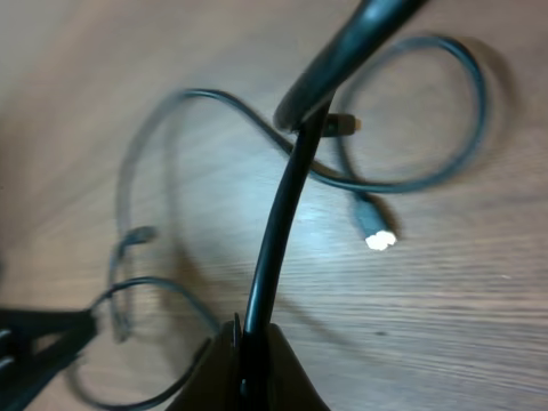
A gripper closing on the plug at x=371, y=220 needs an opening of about 1.5cm.
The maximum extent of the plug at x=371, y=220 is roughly 3.4cm.
